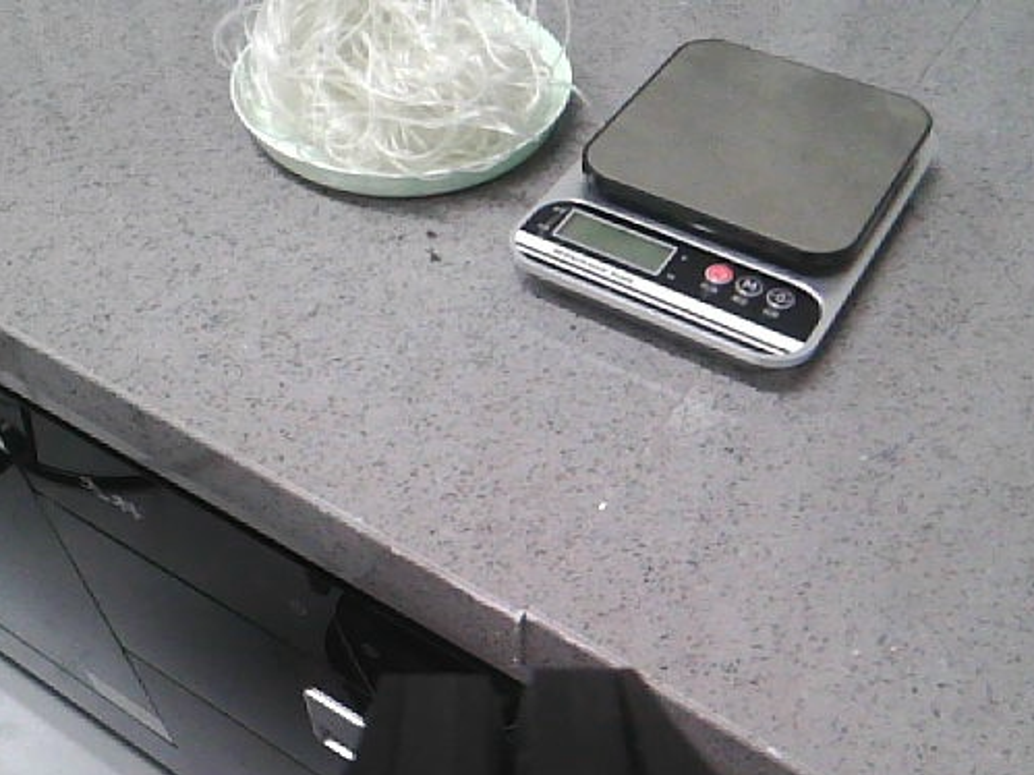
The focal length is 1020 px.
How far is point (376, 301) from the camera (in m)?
0.47
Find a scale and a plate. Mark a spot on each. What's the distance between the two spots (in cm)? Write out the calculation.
Scale: pixel (726, 212), depth ≈ 46.1 cm
Plate: pixel (293, 154), depth ≈ 51.5 cm
Offset across the image ≈ 21.0 cm
Depth offset = 51.5 - 46.1 = 5.4 cm
Distance = √(offset across the image² + depth offset²) = √(21.0² + 5.4²) = 21.7 cm
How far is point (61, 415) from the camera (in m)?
0.50
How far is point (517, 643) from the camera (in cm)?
38.5
